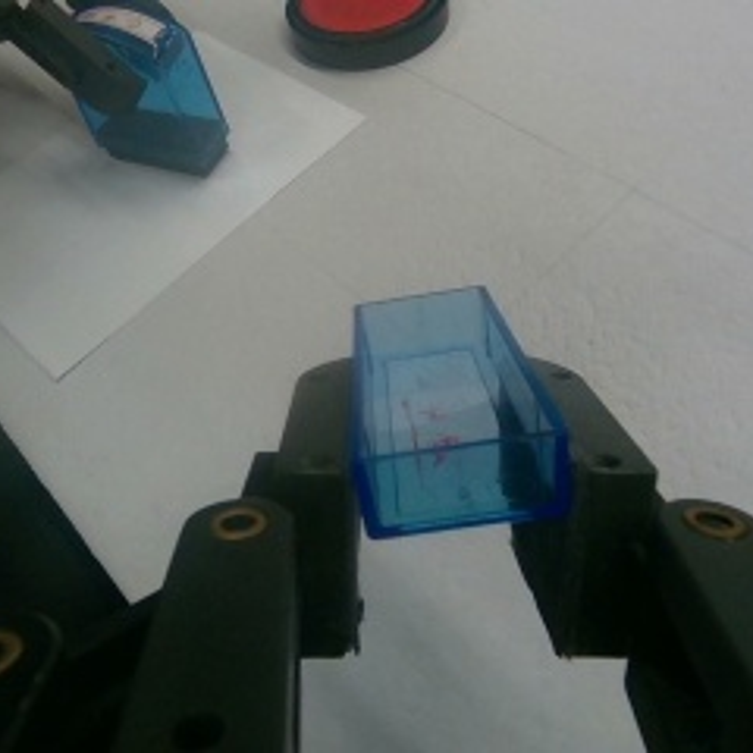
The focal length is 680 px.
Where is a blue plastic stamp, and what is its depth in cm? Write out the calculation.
Pixel: (497, 440)
Endpoints: (351, 422), (548, 398)
Size in the image = √((548 - 351)² + (422 - 398)²) = 198 px
Physical size ≈ 2.5 cm
Distance from the camera = focal length · physical size / size in the image = 680 · 2.5 / 198 = 8.6 cm
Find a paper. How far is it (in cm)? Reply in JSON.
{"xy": [76, 236], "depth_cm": 25.2}
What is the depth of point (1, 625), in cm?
6.0
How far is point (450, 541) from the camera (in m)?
0.176
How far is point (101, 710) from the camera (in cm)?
6.1
